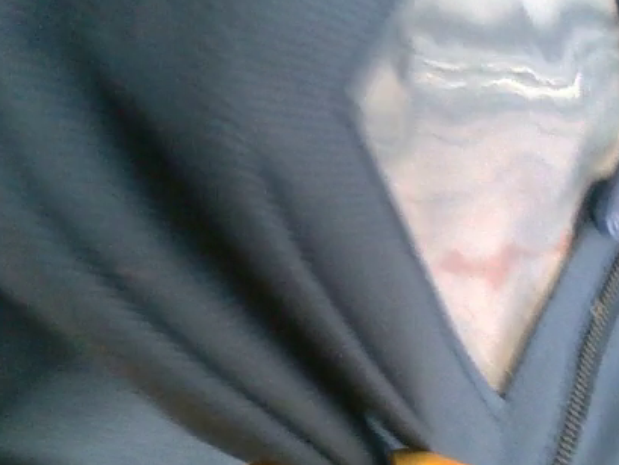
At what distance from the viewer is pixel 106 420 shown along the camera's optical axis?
11.3 centimetres

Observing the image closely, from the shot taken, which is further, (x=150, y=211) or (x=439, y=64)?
(x=439, y=64)

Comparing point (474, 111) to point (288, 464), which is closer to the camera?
point (288, 464)

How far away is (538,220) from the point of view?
21.4 cm

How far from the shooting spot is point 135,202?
0.082m

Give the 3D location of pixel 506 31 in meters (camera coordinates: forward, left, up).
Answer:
(0.187, -0.062, 0.064)

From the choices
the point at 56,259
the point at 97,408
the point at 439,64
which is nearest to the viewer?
the point at 56,259

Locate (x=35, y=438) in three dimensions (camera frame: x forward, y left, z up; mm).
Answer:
(111, 52, -39)

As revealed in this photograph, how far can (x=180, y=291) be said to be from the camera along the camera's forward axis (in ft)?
0.270

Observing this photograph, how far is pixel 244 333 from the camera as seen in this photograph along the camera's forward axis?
0.085m

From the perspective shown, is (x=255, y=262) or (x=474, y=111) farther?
(x=474, y=111)

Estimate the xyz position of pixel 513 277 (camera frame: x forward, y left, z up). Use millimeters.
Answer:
(206, -73, -16)

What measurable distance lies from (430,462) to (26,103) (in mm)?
73

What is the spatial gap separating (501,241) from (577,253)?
56 mm

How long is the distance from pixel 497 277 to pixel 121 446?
13.4cm

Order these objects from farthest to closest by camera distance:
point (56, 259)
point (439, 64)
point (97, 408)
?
point (439, 64)
point (97, 408)
point (56, 259)

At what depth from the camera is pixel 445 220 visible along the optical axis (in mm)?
179

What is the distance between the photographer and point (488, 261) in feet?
0.639

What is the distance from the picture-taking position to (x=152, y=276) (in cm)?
8.1

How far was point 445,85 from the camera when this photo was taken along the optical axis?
17.2 cm

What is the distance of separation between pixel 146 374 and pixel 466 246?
0.423ft

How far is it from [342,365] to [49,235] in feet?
0.151
